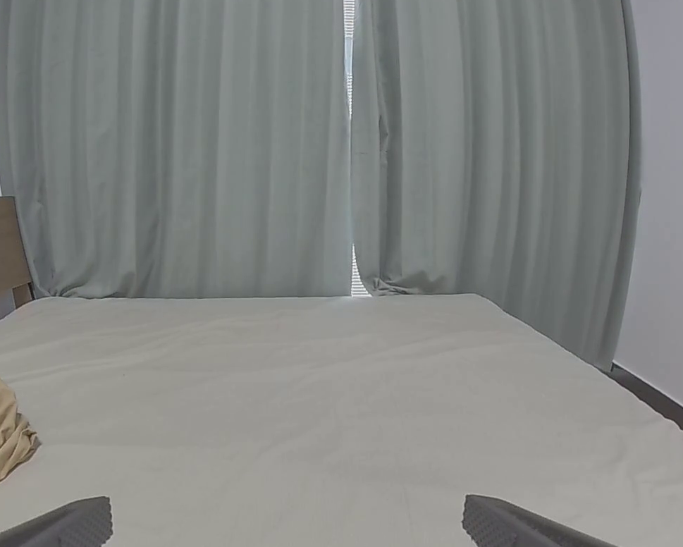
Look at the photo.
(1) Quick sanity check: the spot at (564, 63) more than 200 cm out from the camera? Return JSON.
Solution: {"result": false}
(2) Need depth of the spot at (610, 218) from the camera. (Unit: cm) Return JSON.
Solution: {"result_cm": 151.7}
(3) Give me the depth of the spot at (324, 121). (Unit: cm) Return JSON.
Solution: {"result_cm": 135.8}
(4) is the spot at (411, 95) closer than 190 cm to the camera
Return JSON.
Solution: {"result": true}
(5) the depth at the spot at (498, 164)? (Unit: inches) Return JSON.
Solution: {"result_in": 57.2}
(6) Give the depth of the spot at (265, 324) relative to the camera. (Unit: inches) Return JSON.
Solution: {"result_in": 43.8}
